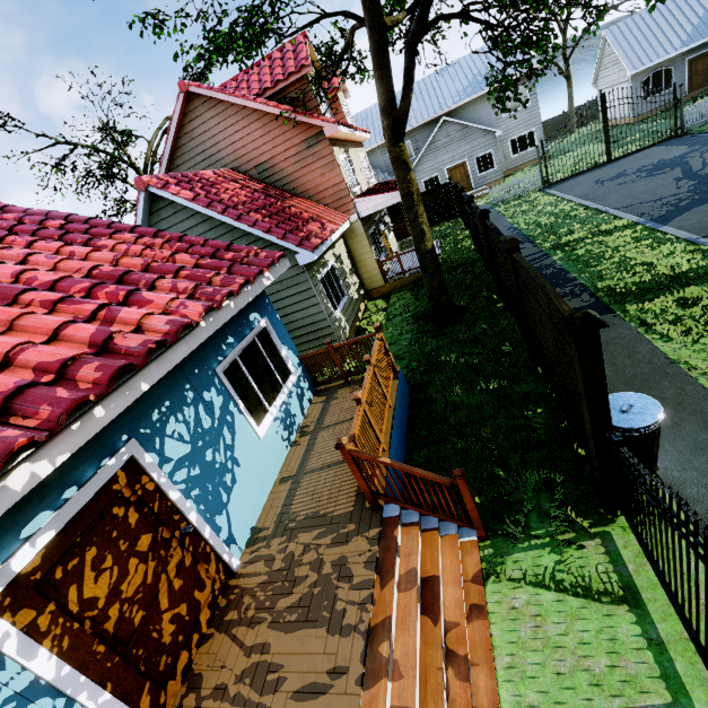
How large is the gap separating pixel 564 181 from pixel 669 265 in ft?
50.9

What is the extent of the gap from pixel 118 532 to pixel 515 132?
34387mm

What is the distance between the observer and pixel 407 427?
683 cm

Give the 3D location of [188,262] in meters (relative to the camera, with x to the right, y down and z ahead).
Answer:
(-2.74, -1.51, 5.98)

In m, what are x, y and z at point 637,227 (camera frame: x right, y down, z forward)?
(8.76, -3.90, 11.16)

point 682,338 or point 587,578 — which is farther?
point 682,338

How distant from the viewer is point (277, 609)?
3997 millimetres

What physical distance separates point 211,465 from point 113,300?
245 cm

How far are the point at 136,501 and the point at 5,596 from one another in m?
1.18

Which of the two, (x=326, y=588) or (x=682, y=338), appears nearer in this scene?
(x=326, y=588)

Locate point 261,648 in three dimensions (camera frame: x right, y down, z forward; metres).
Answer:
(-0.95, 3.02, 3.69)

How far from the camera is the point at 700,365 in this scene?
5.63 meters

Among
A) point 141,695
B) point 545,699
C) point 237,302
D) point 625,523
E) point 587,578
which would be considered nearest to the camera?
point 545,699

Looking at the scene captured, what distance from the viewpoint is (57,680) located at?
9.18ft

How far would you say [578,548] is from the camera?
4.08 meters

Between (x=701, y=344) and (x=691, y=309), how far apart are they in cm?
126

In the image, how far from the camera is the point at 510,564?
4.19m

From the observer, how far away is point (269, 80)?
41.7 ft

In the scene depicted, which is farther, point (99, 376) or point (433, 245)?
point (433, 245)

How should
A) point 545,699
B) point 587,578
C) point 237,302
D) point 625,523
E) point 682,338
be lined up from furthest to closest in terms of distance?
1. point 682,338
2. point 237,302
3. point 625,523
4. point 587,578
5. point 545,699

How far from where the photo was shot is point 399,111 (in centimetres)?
830

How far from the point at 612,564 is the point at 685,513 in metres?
1.87

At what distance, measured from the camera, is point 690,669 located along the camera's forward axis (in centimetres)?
299
